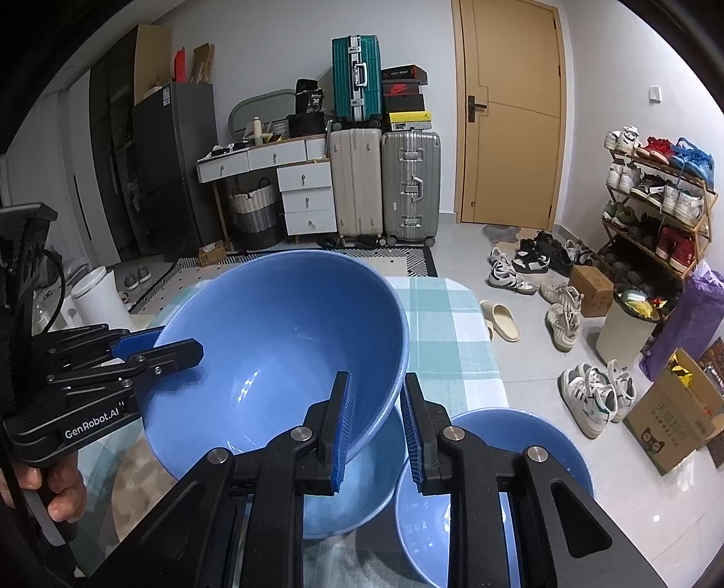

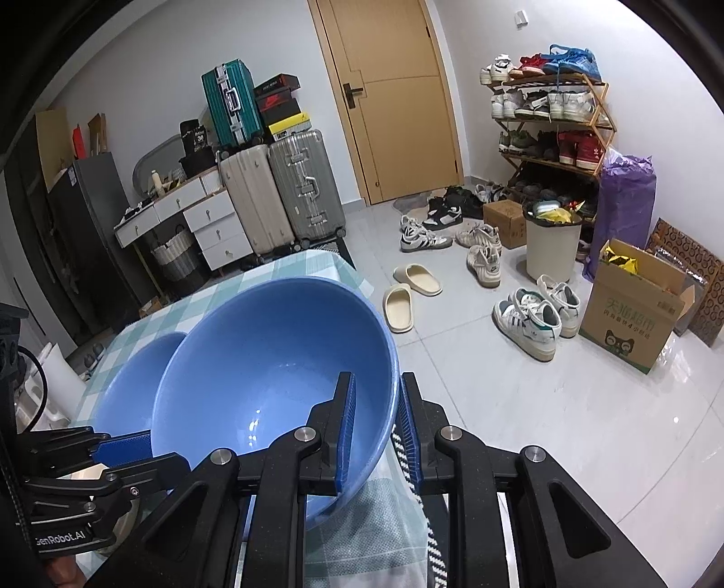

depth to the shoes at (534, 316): 80 cm
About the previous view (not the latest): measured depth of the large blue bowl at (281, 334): 23 cm
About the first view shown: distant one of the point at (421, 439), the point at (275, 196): the point at (275, 196)
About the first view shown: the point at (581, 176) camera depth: 178 cm
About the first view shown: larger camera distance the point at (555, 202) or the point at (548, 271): the point at (555, 202)
